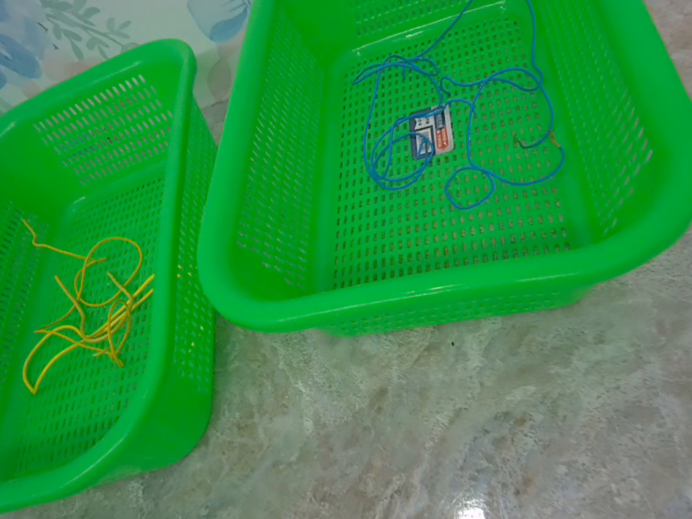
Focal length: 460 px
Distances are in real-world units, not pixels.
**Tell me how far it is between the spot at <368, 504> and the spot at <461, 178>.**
234 mm

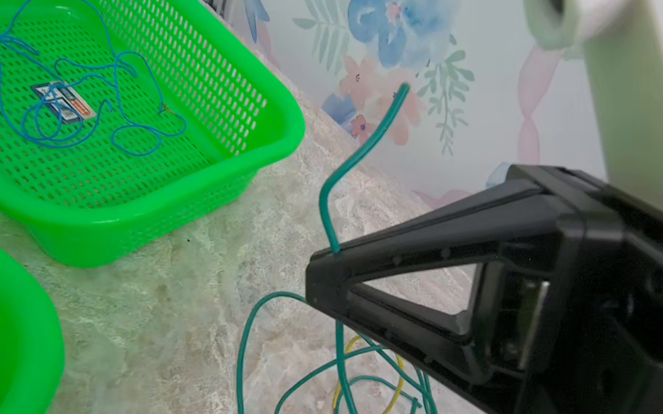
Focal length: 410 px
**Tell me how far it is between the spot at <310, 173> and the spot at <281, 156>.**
158 mm

